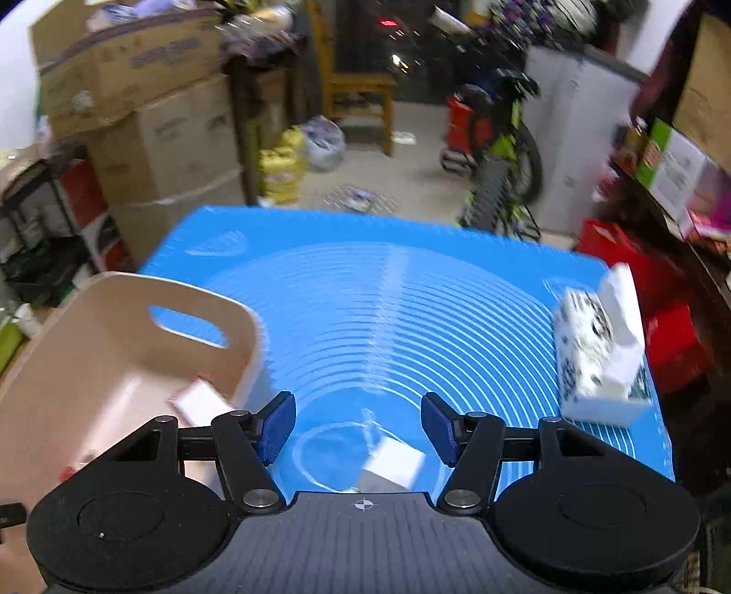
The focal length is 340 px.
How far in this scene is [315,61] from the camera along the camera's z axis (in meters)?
1.337

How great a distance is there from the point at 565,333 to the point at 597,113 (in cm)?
110.4

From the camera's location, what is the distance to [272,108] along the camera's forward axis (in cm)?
120.1

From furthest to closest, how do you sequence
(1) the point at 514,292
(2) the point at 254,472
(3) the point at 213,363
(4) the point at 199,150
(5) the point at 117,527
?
(4) the point at 199,150 > (1) the point at 514,292 > (3) the point at 213,363 > (2) the point at 254,472 > (5) the point at 117,527

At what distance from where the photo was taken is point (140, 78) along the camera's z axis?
19.11 inches

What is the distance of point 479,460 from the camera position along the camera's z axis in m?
0.071

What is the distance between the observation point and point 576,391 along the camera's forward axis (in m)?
0.250

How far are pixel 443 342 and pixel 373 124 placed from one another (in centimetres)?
218.2

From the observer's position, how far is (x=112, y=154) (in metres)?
0.599

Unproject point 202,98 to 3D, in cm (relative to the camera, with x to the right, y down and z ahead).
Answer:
(-45.3, -62.1, 71.1)

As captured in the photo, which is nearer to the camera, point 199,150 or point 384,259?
point 384,259

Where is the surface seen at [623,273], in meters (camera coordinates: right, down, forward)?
(0.248, -0.048, 0.259)

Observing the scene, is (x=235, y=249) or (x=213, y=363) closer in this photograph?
(x=213, y=363)

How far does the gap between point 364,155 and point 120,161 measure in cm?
132.8

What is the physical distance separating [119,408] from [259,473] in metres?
0.311

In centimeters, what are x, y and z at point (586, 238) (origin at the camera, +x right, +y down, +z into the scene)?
(67.8, -25.9, 87.0)

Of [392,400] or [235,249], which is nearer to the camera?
[392,400]

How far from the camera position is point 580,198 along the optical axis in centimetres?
109.6

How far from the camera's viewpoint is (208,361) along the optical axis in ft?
0.859

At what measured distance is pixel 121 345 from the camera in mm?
270

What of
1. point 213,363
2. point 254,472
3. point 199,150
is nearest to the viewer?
point 254,472

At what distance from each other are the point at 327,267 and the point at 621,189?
102.0cm

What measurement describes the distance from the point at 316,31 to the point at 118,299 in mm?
1695
